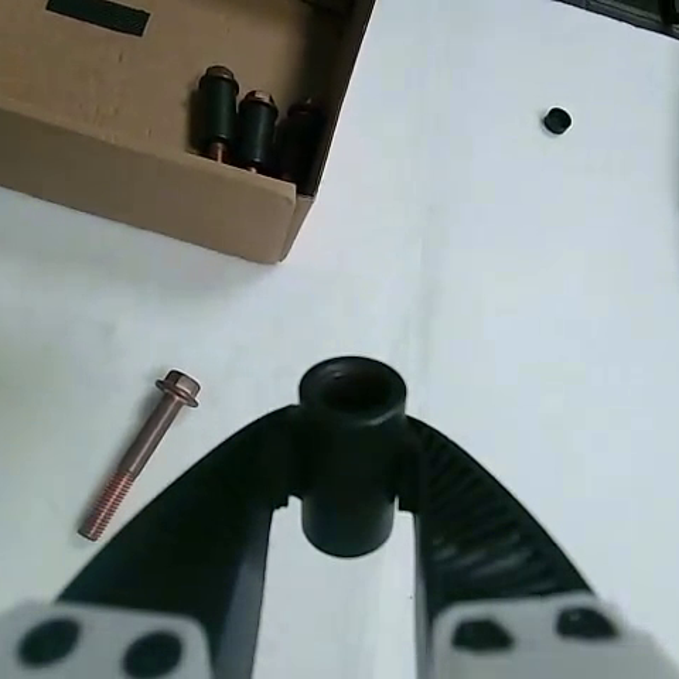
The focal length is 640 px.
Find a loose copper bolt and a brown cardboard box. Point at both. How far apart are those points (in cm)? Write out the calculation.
Loose copper bolt: pixel (139, 451), depth ≈ 26.1 cm
Brown cardboard box: pixel (119, 174), depth ≈ 26.5 cm
Gap in the image plane ≈ 11.4 cm
Depth gap = 26.5 - 26.1 = 0.4 cm
Straight-line distance = sqrt(gap in the image plane^2 + depth gap^2) = sqrt(11.4^2 + 0.4^2) = 11.4 cm
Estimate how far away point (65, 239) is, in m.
0.294
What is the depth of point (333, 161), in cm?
34.7
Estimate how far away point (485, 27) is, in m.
0.414
